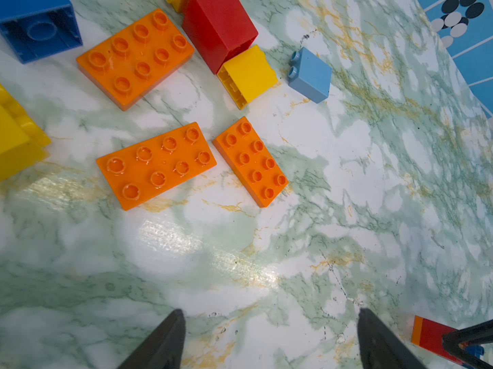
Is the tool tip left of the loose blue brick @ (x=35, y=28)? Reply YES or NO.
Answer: NO.
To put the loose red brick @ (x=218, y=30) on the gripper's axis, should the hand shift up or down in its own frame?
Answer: up
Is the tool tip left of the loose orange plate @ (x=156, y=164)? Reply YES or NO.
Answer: NO.
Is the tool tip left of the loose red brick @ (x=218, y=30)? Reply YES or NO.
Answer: NO.
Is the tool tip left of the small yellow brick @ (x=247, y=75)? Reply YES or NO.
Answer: NO.
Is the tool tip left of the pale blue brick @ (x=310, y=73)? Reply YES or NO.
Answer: YES.
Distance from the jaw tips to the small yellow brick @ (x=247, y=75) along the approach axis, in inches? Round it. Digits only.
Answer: 5
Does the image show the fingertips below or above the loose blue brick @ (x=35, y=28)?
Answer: Below.
